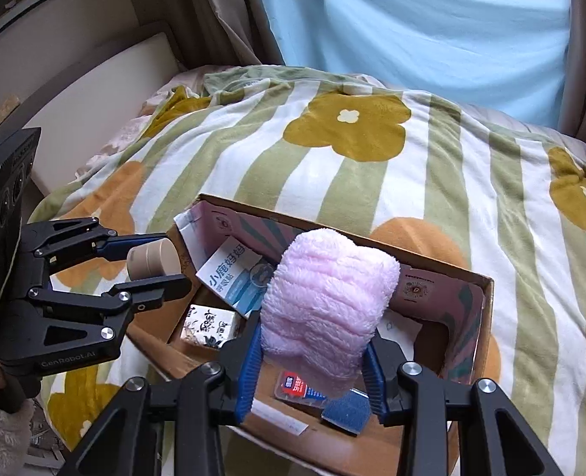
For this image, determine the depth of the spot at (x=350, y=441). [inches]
6 inches
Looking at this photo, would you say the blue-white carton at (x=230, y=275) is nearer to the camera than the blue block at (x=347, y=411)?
no
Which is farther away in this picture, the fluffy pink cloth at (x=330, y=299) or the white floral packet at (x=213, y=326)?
the white floral packet
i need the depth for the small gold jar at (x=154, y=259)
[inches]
6 inches
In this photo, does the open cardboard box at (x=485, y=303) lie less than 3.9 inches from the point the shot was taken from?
no
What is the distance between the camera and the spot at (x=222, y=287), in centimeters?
28 centimeters
